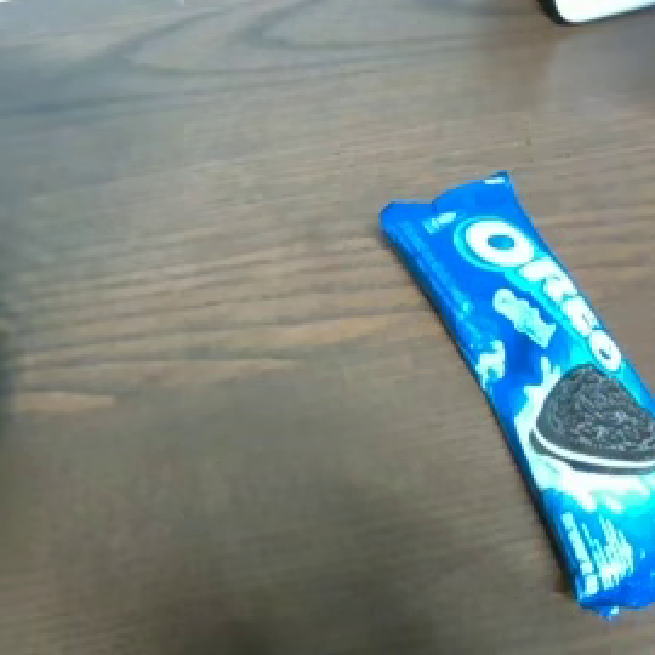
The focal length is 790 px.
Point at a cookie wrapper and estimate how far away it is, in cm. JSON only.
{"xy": [648, 544], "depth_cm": 24.2}
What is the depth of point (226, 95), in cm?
42.6
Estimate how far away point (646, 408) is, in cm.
26.4
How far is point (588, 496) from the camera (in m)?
0.25
